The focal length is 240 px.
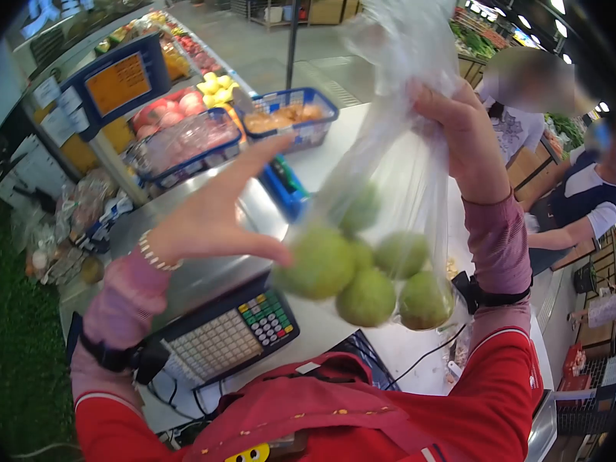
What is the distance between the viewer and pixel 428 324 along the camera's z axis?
23.8cm

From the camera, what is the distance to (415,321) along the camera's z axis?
9.61 inches

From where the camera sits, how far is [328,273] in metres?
0.23

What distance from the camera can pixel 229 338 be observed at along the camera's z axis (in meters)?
0.39

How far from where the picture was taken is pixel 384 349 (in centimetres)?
51.0

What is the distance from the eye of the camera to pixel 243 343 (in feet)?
1.34

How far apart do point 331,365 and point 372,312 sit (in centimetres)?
25.3

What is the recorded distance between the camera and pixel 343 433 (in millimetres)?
154

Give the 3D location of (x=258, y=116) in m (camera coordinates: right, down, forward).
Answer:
(-0.151, -0.358, 0.665)

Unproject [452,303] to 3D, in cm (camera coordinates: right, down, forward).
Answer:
(17.6, 8.5, 23.9)

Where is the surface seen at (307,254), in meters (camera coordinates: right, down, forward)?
(0.000, 0.023, 0.230)

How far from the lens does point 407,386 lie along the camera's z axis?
0.46m

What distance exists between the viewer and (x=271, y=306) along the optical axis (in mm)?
419
